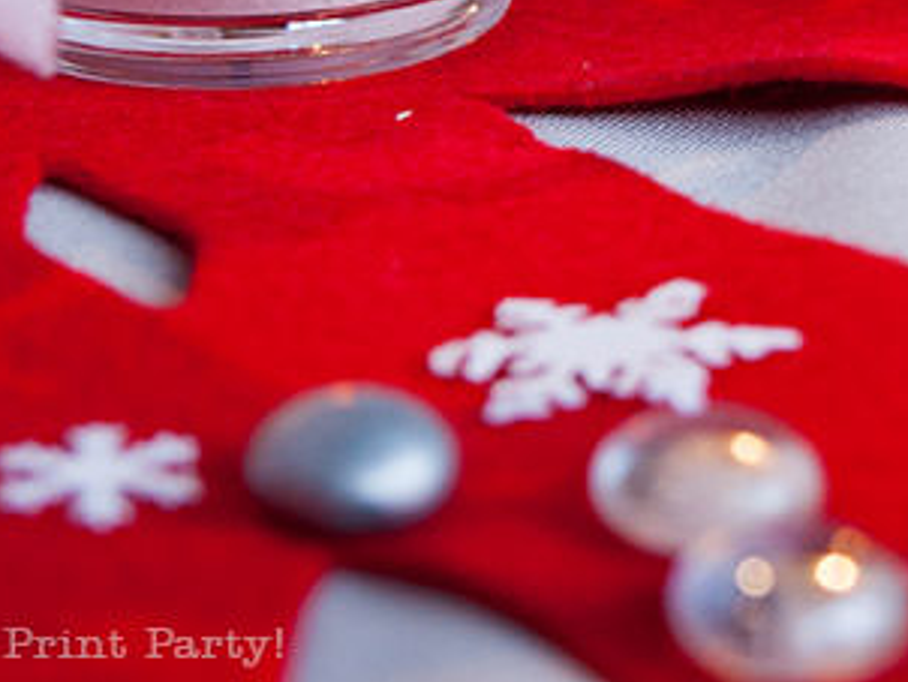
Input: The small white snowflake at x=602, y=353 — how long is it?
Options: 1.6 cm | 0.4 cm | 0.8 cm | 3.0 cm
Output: 3.0 cm
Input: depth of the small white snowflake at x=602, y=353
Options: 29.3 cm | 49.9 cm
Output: 29.3 cm
